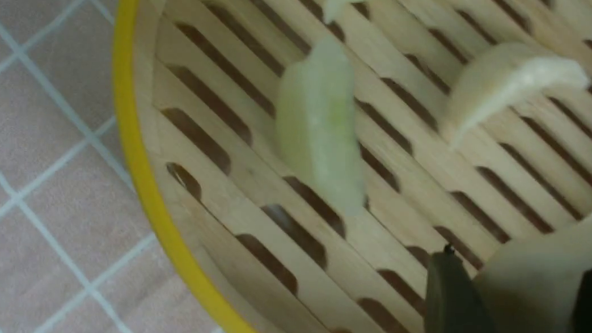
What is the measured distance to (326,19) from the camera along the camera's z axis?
214 millimetres

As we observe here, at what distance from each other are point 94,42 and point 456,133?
0.168m

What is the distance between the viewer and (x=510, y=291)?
0.354 feet

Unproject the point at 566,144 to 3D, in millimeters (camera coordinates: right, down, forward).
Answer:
(112, -9, 212)

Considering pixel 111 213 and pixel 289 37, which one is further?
pixel 111 213

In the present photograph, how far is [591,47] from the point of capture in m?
0.218

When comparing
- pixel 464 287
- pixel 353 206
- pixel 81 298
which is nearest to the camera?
pixel 464 287

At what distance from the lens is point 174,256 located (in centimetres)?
16.2

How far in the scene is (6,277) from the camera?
0.230m

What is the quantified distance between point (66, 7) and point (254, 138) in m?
0.115

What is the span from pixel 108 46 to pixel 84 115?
0.034 metres

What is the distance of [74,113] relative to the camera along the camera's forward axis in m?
0.238

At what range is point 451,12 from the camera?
0.217 metres

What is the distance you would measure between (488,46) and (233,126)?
113mm

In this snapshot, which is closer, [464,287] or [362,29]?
[464,287]

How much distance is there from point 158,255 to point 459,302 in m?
0.170

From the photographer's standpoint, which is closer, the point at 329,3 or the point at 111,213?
the point at 329,3

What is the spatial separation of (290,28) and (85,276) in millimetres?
140

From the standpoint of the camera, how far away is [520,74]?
0.681ft

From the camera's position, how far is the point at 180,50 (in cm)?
20.7

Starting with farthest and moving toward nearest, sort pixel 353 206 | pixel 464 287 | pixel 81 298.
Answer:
pixel 81 298, pixel 353 206, pixel 464 287

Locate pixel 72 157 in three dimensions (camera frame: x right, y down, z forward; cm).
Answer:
(-10.0, -0.4, 23.6)

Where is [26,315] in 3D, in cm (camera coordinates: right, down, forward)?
(-11.8, 6.5, 22.9)
